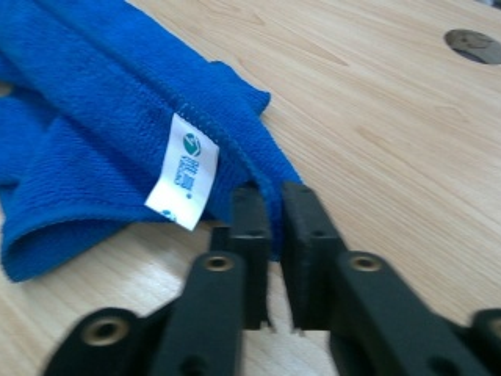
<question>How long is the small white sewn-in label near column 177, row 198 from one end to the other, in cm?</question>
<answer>3.0 centimetres.</answer>
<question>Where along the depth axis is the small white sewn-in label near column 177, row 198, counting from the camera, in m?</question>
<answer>0.113 metres.</answer>
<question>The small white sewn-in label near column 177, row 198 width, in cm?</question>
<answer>1.7 centimetres.</answer>
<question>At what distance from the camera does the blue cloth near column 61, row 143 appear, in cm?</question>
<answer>13.2 centimetres.</answer>
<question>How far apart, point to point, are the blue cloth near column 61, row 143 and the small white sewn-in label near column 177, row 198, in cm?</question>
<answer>5.7 centimetres.</answer>
